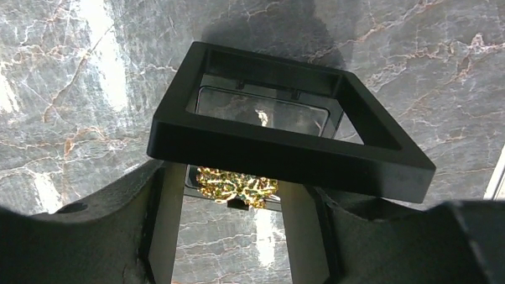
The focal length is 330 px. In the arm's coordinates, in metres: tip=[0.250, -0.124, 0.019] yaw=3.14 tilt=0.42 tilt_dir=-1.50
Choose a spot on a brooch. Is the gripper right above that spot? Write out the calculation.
Brooch: at (235, 187)
Going straight down, the gripper lands at: (231, 132)
Offset right in the picture ≈ 0.003 m
Offset up in the picture ≈ -0.017 m
Picture right, in the arm's axes = (cos(yaw), sin(yaw)) = (cos(3.14), sin(3.14)) = (-1.000, 0.002)
Picture up, in the arm's axes = (-sin(yaw), cos(yaw)) = (-0.002, -1.000)
Move = offset right × picture right + offset up × picture up = 0.003 × (-1.000, 0.002) + (-0.017) × (-0.002, -1.000) = (-0.003, 0.017) m
Target = tip + move = (0.250, -0.124) + (-0.003, 0.017) = (0.247, -0.107) m
Length of the move = √((-0.003)² + 0.017²) = 0.017 m
Lined up (within 0.02 m)? 0.017 < 0.02, so yes
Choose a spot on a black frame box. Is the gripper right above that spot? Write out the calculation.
Black frame box: at (287, 150)
Going straight down, the gripper lands at: (231, 132)
Offset right in the picture ≈ 0.017 m
Offset up in the picture ≈ 0.038 m, ignoring height (the point only appears below the landing spot because of the viewpoint)
Picture right, in the arm's axes = (cos(yaw), sin(yaw)) = (cos(3.14), sin(3.14)) = (-1.000, 0.002)
Picture up, in the arm's axes = (-sin(yaw), cos(yaw)) = (-0.002, -1.000)
Move = offset right × picture right + offset up × picture up = 0.017 × (-1.000, 0.002) + 0.038 × (-0.002, -1.000) = (-0.017, -0.038) m
Target = tip + move = (0.250, -0.124) + (-0.017, -0.038) = (0.233, -0.162) m
Length of the move = √((-0.017)² + (-0.038)²) = 0.042 m
Lined up (within 0.02 m)? 0.042 ≥ 0.02, so no
